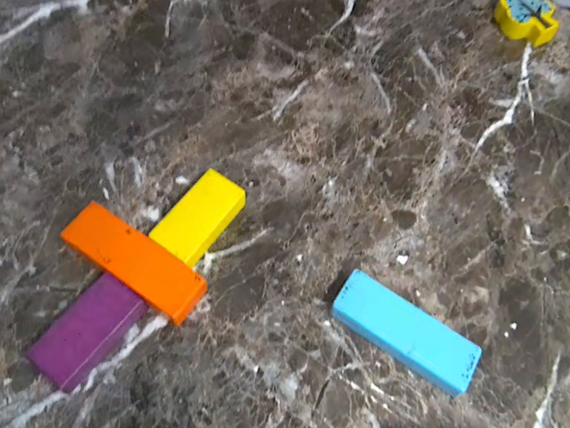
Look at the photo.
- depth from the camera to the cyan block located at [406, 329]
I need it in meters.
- 0.29 meters from the camera.
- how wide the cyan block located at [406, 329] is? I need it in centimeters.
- Around 3 centimeters, I'd say.
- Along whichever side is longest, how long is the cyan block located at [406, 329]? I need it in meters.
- That's around 0.09 meters.
